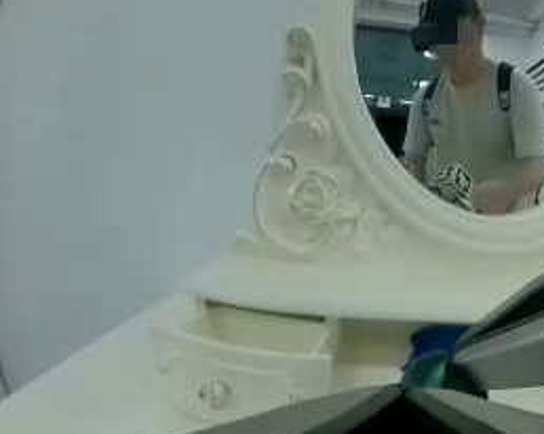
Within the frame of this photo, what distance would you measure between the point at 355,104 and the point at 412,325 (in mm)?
310

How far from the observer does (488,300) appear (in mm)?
308

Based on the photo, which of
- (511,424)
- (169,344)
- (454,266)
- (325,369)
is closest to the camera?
(511,424)

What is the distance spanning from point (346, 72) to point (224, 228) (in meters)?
0.280

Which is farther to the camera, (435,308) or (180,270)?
(180,270)

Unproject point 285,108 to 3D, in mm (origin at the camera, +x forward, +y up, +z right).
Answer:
(436, 147, 13)

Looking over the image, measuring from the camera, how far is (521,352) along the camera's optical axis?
11.1cm

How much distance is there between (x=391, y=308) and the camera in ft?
0.995

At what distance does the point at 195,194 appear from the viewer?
1.670 feet

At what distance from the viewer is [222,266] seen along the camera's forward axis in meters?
0.436

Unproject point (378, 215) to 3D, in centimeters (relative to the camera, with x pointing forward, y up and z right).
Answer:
(40.8, 0.2, 13.9)

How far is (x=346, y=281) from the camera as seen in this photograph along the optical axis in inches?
15.21

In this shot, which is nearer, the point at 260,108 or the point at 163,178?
the point at 260,108

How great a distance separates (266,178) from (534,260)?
0.399 metres

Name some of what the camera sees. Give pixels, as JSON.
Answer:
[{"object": "oval mirror", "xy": [469, 43]}]

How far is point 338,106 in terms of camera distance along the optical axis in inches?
15.89

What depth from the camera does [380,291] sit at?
353mm

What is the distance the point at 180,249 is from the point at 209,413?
0.302m
